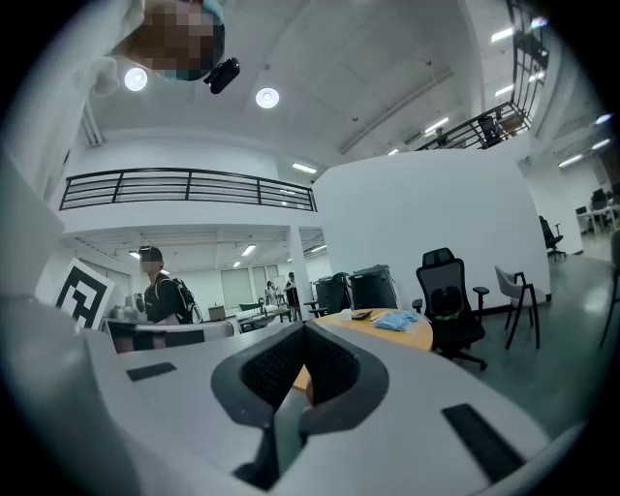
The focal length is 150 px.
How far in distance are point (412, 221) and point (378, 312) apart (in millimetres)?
1745

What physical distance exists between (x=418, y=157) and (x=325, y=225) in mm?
2379

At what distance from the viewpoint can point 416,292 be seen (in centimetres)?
197.6

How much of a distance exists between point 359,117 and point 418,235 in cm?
506.1

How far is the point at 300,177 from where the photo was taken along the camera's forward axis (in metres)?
5.613

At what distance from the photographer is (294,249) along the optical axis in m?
2.995

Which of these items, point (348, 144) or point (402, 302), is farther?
point (348, 144)

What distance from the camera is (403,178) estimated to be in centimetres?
211.7

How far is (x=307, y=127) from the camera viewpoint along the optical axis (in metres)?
4.172

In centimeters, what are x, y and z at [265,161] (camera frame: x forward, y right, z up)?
(352.8, -120.1, 231.8)

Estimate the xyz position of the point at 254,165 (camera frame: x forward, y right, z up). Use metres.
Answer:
(3.253, -1.405, 2.054)

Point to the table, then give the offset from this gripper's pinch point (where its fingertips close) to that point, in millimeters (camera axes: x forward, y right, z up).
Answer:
(393, 335), offset (532, 443, -411)

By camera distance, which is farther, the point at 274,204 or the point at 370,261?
the point at 274,204

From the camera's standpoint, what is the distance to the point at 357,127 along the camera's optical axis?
458.6cm

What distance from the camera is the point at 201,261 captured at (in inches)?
166.05

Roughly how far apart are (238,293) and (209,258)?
234.5 centimetres

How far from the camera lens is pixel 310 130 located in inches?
169.49

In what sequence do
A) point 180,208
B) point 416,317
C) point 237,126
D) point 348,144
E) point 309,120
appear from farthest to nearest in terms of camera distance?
point 348,144 → point 309,120 → point 237,126 → point 180,208 → point 416,317
